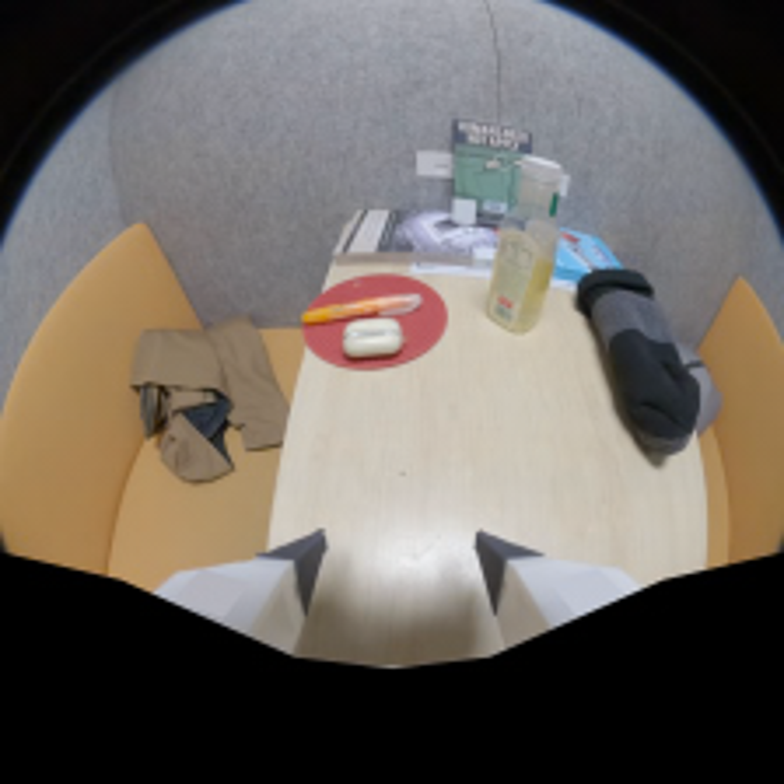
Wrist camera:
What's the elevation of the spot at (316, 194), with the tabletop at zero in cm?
7.3
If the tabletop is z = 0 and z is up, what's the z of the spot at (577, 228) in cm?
3.8
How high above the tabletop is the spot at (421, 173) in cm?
10.8
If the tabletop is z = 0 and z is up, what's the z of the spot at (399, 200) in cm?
4.7
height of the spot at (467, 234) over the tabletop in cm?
2.4
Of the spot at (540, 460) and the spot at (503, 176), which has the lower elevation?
spot at (540, 460)
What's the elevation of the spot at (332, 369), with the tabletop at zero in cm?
0.0
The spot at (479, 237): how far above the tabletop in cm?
2.4
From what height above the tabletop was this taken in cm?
23.3
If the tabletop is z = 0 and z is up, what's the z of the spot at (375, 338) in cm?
2.4
